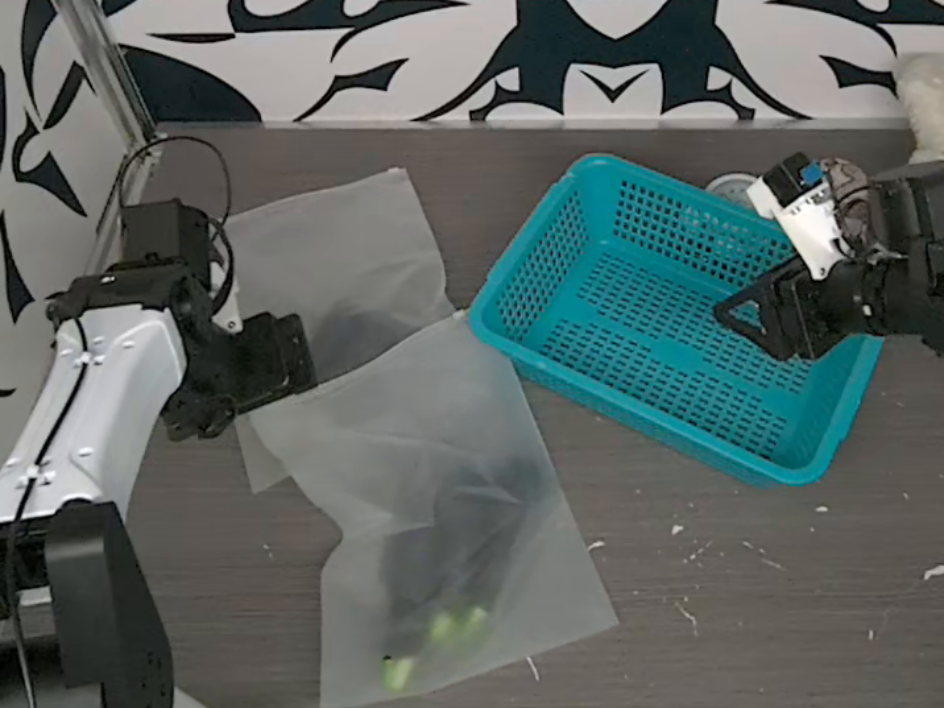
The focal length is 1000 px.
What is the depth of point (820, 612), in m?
0.867
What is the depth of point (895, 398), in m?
0.996
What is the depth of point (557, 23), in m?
1.145
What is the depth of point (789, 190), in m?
0.747
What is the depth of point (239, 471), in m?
0.926
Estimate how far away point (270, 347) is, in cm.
79.4
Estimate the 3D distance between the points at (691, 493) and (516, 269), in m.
0.269
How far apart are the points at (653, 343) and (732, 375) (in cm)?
8.6
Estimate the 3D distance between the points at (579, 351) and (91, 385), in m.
0.551
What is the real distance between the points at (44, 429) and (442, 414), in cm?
47.7
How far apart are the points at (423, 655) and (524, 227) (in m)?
0.400
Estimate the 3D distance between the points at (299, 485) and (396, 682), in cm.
17.6
